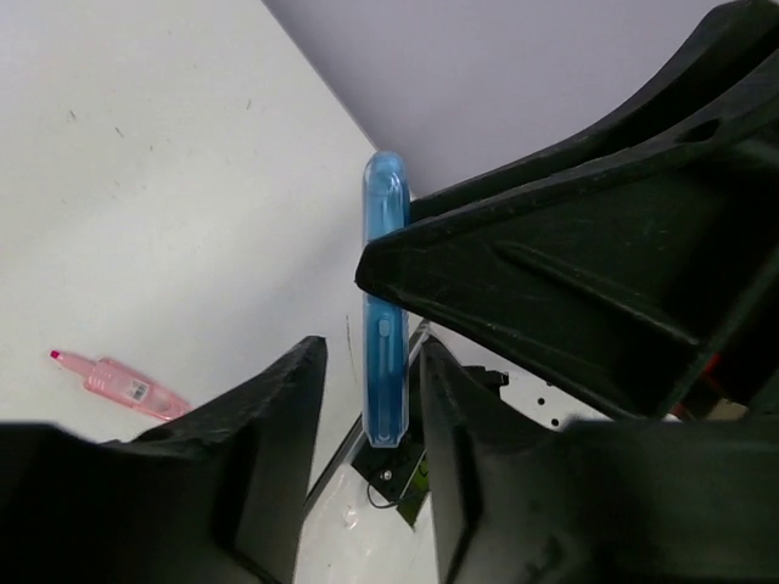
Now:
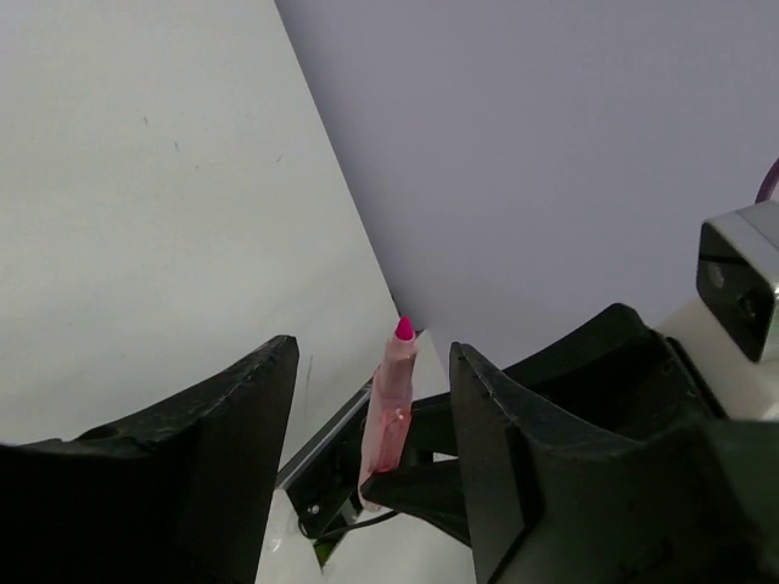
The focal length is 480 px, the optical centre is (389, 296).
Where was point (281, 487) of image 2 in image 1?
[345, 461]
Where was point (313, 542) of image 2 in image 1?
[392, 507]
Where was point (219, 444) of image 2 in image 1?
on the gripper
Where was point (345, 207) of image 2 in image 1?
[347, 134]
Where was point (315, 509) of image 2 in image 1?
[388, 474]
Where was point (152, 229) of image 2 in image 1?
[120, 237]
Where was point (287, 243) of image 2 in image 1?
[286, 200]
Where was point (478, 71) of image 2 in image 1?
out of view
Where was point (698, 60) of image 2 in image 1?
out of view
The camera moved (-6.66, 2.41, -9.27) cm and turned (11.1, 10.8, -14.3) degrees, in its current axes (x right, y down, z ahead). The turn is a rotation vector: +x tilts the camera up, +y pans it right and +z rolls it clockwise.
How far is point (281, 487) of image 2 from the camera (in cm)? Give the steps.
Match in image 1: (345, 461)
Lens distortion: small
With the camera's turn undone = (345, 461) rotated by (-11.1, -10.8, 14.3) degrees = (185, 553)
Shift in x = 185 - 281 = -96 px
Pixels from centre = 185 - 389 = -204 px
Depth = (focal length * move right - pixels from centre * move ahead) / shift = (480 * (-6.66) - (-204) * (-9.27)) / (-96) = (-3196.8 - 1891.08) / (-96) = -5087.88 / (-96) = 53.0 cm
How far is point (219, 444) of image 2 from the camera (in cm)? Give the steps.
Match in image 1: it moves with the camera, so can't triangulate
Depth by eye ≈ 8.9 cm
